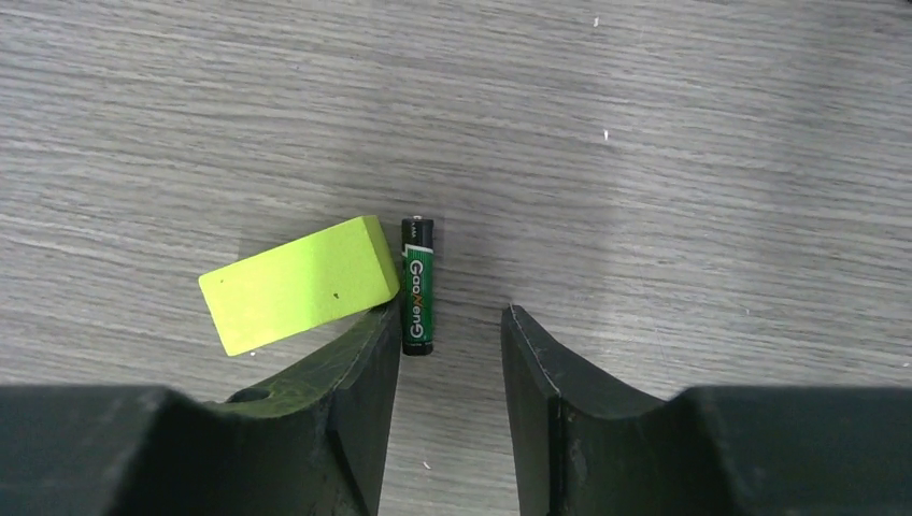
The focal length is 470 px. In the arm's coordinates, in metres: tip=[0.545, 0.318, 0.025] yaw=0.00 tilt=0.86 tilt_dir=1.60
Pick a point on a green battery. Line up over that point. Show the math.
Green battery: at (416, 226)
Going straight down, the gripper lands at: (449, 311)
Offset right in the image ≈ -0.009 m
Offset up in the image ≈ 0.027 m
Image right, in the arm's axes = (cos(yaw), sin(yaw)) = (cos(0.00), sin(0.00)) = (1.000, 0.000)
Image up, in the arm's axes = (-sin(yaw), cos(yaw)) = (0.000, 1.000)
Move = offset right × image right + offset up × image up = -0.009 × (1.000, 0.000) + 0.027 × (0.000, 1.000) = (-0.009, 0.027) m
Goal = tip + move = (0.545, 0.318) + (-0.009, 0.027) = (0.536, 0.345) m
Distance to move = √((-0.009)² + 0.027²) = 0.028 m
Lined up before the move (within 0.02 m)? 0.028 ≥ 0.02, so no
